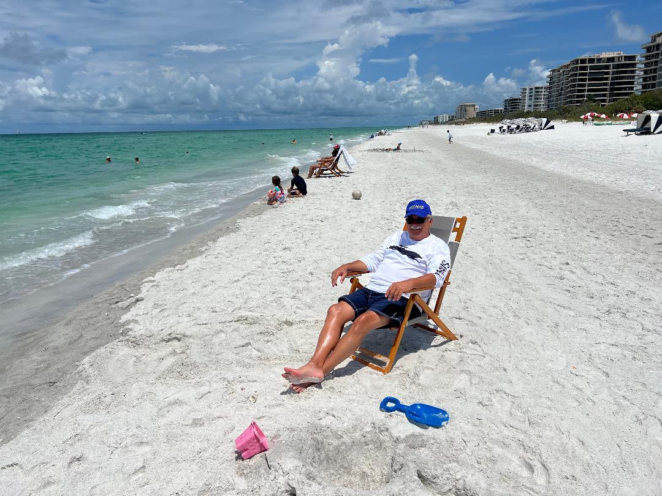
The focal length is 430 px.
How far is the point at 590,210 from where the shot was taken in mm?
8086

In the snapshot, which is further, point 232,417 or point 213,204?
point 213,204

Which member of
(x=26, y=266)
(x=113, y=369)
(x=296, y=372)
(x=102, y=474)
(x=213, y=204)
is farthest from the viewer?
(x=213, y=204)

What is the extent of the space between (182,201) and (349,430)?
11774 millimetres

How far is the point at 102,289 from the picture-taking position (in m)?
5.87

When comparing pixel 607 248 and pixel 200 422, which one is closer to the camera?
pixel 200 422

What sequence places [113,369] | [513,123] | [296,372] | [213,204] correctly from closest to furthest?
[296,372], [113,369], [213,204], [513,123]

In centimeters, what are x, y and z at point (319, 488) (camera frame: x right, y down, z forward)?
(-6, 128, 228)

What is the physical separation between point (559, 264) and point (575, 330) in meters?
1.86

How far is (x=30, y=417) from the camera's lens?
3.12 m

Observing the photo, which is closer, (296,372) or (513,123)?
(296,372)

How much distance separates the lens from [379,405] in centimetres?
292

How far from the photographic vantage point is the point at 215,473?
2402 millimetres

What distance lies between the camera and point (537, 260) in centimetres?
567

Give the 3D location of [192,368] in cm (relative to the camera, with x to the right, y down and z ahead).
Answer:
(-114, 100, 352)

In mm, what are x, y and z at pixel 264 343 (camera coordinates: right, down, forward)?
(-599, 864, 3855)

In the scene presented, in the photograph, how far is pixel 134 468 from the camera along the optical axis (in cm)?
247

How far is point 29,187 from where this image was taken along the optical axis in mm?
17453

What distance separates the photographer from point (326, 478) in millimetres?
2354

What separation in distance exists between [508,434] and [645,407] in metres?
1.00

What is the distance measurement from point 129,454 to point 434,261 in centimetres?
259

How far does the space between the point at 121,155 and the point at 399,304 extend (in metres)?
39.0

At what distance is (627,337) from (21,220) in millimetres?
12747
